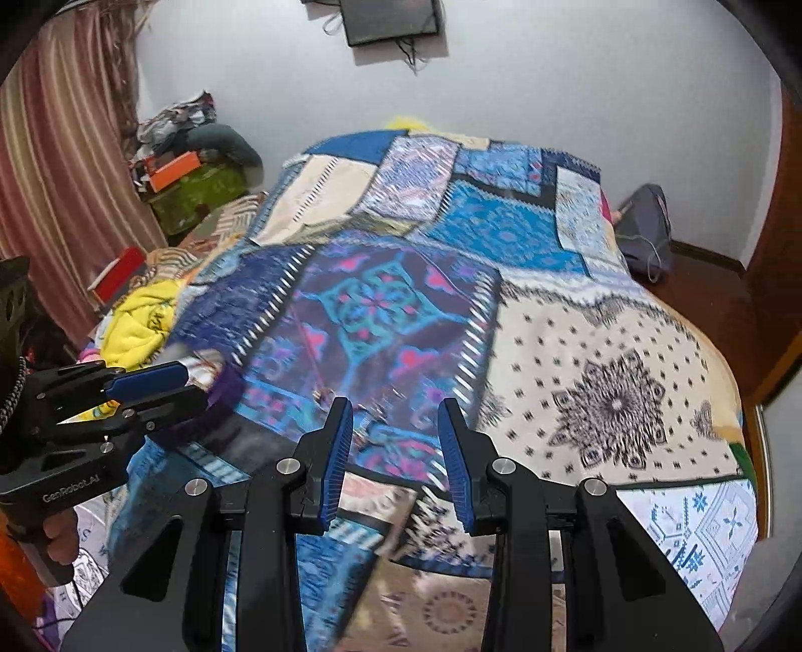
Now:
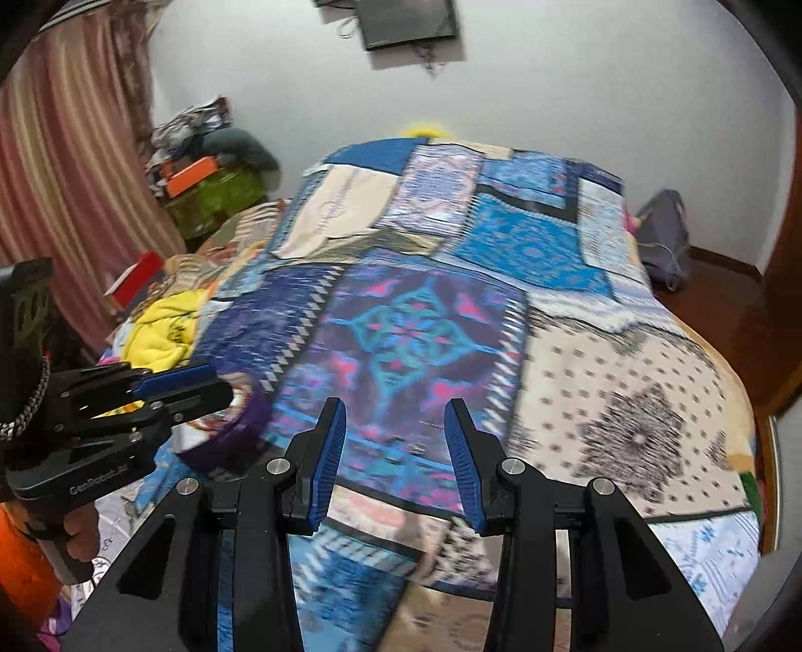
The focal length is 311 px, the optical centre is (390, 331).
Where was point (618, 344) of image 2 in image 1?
[593, 316]
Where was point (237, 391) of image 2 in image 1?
[208, 370]
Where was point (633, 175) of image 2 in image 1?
[615, 170]
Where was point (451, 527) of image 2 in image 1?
[421, 497]
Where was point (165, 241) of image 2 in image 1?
[148, 238]
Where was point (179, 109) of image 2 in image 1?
[164, 105]
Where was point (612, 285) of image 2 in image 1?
[588, 267]
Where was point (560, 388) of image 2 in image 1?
[531, 355]
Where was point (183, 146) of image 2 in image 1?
[167, 142]
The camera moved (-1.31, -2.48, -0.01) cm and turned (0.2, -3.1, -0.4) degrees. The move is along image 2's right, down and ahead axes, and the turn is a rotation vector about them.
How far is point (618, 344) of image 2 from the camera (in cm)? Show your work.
Same point in image 1: (593, 316)
Lens distortion: too large to triangulate
Depth: about 23.4 cm
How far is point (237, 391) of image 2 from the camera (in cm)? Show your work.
Same point in image 1: (208, 370)
Lens distortion: too large to triangulate
Depth: about 24.9 cm
